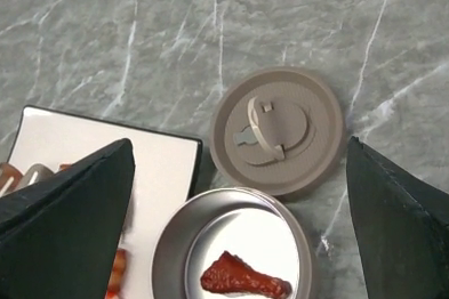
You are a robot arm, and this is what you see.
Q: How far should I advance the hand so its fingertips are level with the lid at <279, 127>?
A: 13.9 centimetres.
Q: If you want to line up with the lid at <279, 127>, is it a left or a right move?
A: Right.
